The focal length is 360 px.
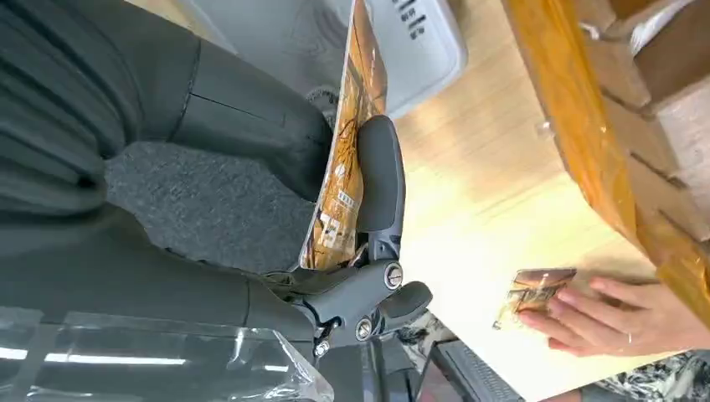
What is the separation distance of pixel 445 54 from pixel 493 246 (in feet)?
0.545

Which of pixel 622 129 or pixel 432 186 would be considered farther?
pixel 432 186

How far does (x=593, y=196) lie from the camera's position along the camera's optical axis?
0.620 ft

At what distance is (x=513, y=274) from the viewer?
0.953ft

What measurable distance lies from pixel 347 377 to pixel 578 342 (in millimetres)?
826

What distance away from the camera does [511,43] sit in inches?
7.08

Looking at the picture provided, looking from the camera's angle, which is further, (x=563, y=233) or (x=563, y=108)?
(x=563, y=233)

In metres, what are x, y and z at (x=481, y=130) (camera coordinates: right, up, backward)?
(0.072, 0.042, -0.207)

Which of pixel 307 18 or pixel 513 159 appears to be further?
pixel 513 159

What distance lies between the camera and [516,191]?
23.8 cm

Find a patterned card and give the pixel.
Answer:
(344,146)

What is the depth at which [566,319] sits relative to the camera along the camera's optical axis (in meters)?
0.309

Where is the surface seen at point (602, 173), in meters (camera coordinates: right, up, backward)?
(0.110, 0.013, -0.160)

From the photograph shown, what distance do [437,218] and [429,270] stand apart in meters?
0.053

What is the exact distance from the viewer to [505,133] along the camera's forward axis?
21.1 centimetres

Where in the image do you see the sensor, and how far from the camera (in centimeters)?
(393, 41), 14.3 centimeters

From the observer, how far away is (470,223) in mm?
252

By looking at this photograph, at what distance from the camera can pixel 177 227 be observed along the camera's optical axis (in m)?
1.113
